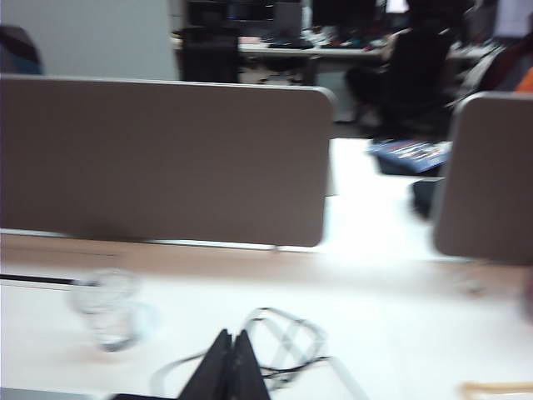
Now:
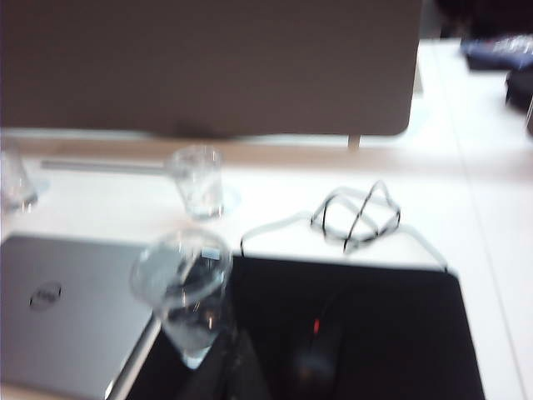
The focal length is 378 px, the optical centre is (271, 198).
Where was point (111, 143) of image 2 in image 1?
[9, 244]
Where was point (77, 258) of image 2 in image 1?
out of view
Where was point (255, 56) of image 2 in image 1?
[177, 167]
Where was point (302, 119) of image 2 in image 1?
[225, 227]
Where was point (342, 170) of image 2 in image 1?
[265, 282]
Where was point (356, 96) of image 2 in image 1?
[277, 208]
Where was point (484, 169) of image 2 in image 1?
[396, 282]
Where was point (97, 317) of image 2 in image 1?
out of view
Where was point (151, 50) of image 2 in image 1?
[64, 154]
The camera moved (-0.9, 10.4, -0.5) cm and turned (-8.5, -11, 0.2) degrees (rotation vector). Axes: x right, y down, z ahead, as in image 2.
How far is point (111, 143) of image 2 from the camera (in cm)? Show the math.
Match in image 1: (9, 244)
Lens distortion: small
With the camera's turn undone = (9, 244) rotated by (8.5, 11, -0.2) degrees = (106, 186)
Shift in y = 186 − 143 = 43 px
Pixels from centre = 186 − 198 = -12 px
Depth = (focal length × move down − pixels from centre × move ahead) ÷ shift = (378 × 10.4 − (-12) × (-0.5)) ÷ 43 = (3931.2 − 6) ÷ 43 = 3925.2 ÷ 43 = 91.3 cm
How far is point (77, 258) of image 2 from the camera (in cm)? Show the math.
Match in image 1: out of view, so can't triangulate
Estimated depth ≈ 57.2 cm
